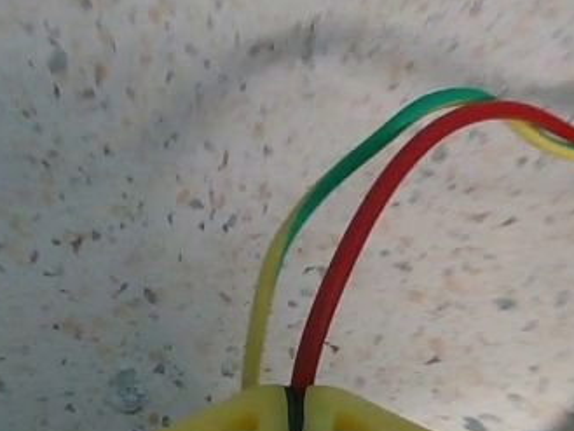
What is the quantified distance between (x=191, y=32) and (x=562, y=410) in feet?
0.374

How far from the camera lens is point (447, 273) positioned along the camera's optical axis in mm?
147

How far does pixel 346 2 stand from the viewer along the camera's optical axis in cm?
15.1

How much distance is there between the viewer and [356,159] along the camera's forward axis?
14.3 centimetres

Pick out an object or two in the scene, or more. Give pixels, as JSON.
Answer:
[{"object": "red wire", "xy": [344, 267]}]

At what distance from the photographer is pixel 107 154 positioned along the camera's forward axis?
0.144 metres

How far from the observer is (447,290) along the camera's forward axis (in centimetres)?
14.6

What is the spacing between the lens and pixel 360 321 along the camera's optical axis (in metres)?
0.145

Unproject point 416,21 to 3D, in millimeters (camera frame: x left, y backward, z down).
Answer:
(-29, -151, -44)

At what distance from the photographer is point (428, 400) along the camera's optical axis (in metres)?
0.144

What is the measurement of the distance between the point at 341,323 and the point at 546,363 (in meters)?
0.045

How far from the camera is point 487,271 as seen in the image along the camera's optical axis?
147 millimetres

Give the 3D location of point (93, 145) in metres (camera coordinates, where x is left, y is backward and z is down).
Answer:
(0.041, -0.144, -0.015)

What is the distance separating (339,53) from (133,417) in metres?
0.089

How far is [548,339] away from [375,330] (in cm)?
3.8
